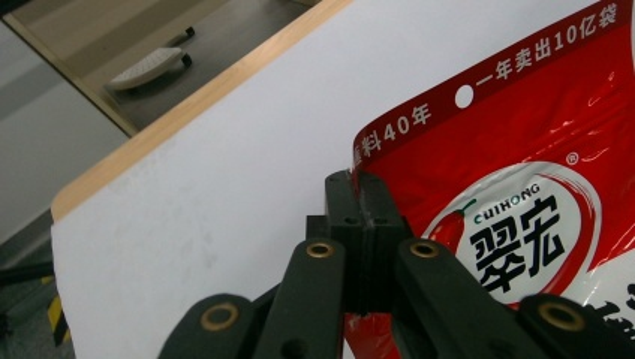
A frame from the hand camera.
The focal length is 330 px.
(1) What's the distance from my viewpoint to point (143, 32)?
Solution: 120.3 centimeters
(2) Which has the lower depth value, point (355, 78) or point (35, 196)?
Solution: Point (355, 78)
(3) Does point (32, 83) fall at a range of less than 240 centimeters from the camera? Return a boolean.
Solution: True
(4) Could you estimate how much farther point (220, 283) is from the camera than point (607, 268)?
Solution: 7.4 centimeters
(5) Range to point (303, 86)?
Solution: 36.8 centimeters
(6) Estimate the distance that separates point (143, 32) and point (35, 196).
Solution: 73.1 centimeters
